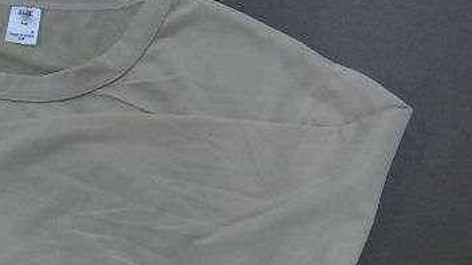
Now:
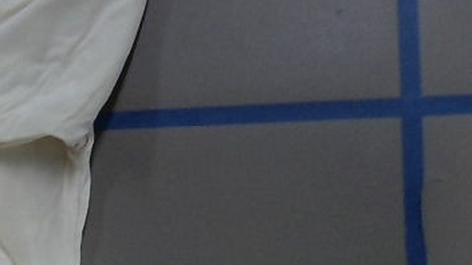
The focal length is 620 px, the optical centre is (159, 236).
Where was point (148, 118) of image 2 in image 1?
out of view
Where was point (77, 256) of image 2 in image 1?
out of view
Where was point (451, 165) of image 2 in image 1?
out of view
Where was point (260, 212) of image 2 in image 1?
out of view
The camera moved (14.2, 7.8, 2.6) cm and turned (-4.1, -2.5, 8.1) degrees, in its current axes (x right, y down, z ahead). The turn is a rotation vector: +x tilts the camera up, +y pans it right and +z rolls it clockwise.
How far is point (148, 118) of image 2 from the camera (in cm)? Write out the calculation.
Match in image 1: out of view, so can't triangulate
Depth: about 33.0 cm
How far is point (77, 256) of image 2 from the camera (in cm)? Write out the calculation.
Match in image 1: out of view, so can't triangulate
Depth: about 32.8 cm
